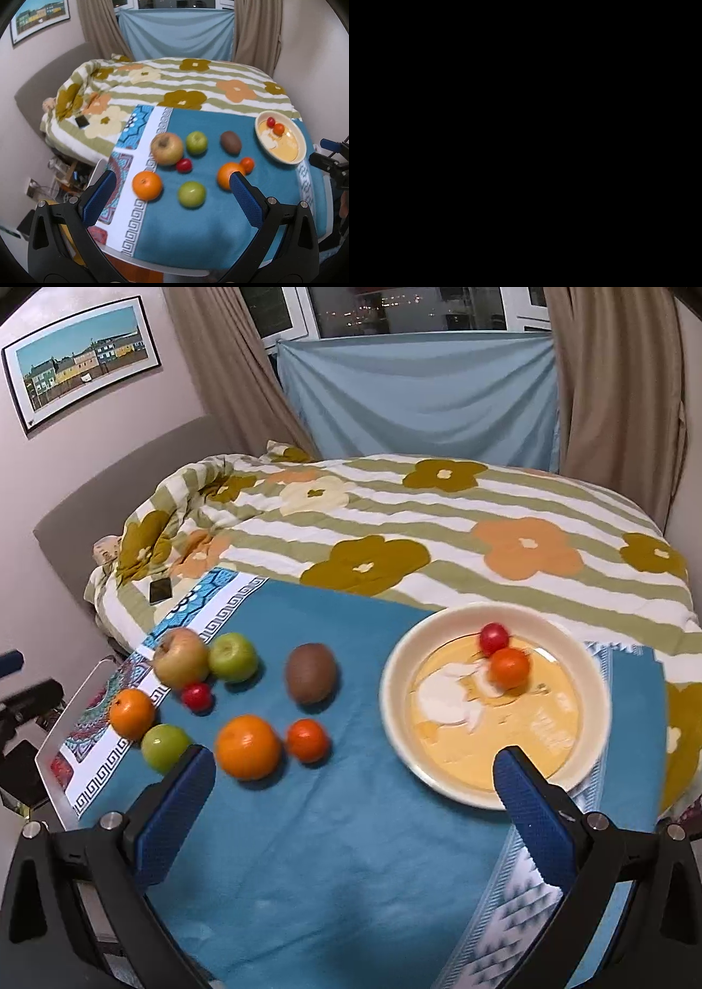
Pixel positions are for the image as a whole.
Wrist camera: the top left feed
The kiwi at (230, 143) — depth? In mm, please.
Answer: 297
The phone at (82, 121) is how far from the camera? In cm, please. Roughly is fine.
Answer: 71
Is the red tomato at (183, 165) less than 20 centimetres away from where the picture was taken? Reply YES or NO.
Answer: NO
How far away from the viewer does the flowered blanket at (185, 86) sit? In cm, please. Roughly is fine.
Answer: 85
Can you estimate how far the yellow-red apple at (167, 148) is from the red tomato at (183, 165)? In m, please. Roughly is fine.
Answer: 0.05
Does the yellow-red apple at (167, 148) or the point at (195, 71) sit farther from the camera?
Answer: point at (195, 71)
